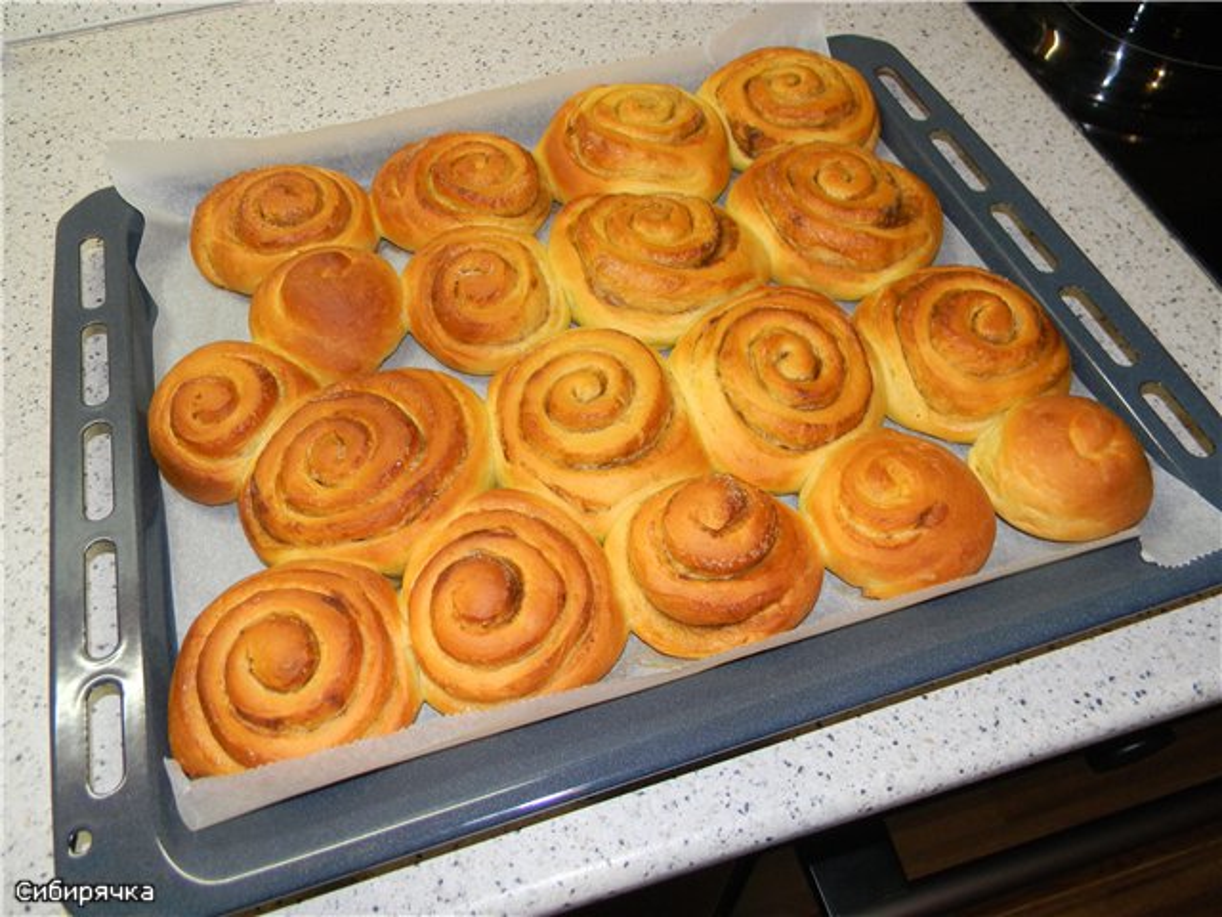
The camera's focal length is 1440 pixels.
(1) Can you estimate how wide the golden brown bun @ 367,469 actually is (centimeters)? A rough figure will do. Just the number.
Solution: 11
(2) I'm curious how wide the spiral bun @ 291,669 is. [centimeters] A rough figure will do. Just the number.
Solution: 10
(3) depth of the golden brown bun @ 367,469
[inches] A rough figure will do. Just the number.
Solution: 24
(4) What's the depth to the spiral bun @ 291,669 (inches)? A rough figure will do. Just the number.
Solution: 22
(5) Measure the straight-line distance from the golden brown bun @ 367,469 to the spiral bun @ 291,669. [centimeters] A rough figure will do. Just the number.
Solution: 9
